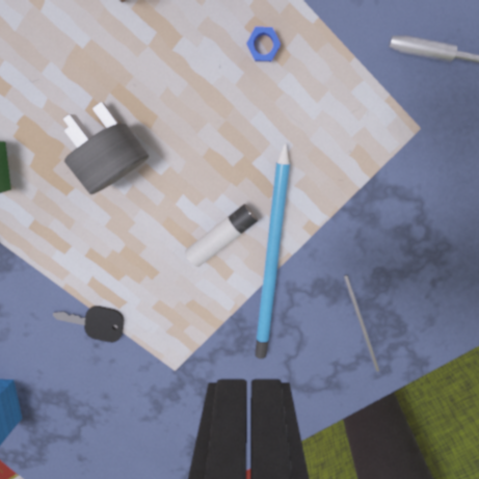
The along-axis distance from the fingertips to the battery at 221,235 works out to 13.9 centimeters.
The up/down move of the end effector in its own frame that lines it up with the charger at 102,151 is 5.7 centimeters up.
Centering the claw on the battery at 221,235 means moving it 1.7 centimeters left and 0.4 centimeters up.
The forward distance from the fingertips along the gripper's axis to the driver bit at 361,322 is 14.6 centimeters.
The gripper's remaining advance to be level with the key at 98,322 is 15.4 centimeters.
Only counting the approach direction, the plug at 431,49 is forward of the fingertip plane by 14.1 centimeters.
